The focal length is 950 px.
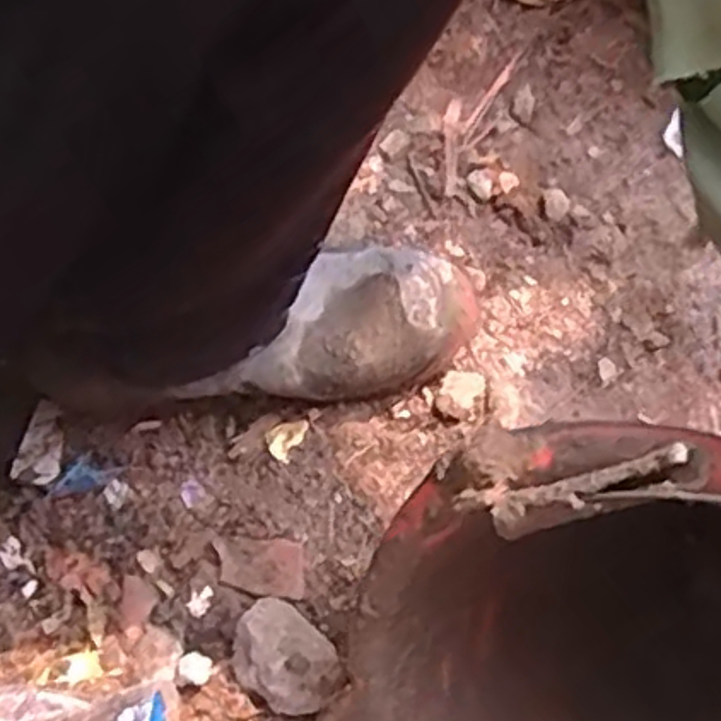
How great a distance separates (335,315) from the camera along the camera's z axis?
23.31 inches

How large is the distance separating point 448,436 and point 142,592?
0.210 meters

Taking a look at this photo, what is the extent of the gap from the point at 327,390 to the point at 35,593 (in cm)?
21.2

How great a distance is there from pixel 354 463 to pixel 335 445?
1.7cm

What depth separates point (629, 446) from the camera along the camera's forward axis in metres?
0.309

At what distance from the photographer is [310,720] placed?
1.659ft

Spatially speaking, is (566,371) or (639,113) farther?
(639,113)

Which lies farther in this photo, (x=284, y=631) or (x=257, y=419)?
(x=257, y=419)

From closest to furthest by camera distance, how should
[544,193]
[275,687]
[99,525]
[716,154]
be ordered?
[716,154] < [275,687] < [99,525] < [544,193]

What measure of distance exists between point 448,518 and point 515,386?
0.254 metres

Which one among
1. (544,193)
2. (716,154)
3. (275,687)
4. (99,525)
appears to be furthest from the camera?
(544,193)

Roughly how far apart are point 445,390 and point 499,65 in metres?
0.306

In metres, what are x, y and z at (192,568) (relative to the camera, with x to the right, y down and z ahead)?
(-0.101, 0.125, 0.560)

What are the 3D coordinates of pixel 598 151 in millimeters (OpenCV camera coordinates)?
(178, -154, 728)

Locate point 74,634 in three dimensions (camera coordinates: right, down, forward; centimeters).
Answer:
(-16.7, 16.0, 54.1)

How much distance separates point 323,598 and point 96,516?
0.150 metres

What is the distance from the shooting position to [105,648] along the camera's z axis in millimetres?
531

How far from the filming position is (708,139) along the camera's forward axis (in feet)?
0.922

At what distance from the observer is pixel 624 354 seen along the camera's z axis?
2.077 feet

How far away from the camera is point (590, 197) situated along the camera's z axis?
2.328 ft

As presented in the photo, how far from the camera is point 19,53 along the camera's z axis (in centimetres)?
32.9

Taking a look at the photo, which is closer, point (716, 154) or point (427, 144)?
point (716, 154)

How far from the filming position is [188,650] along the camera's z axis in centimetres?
53.0
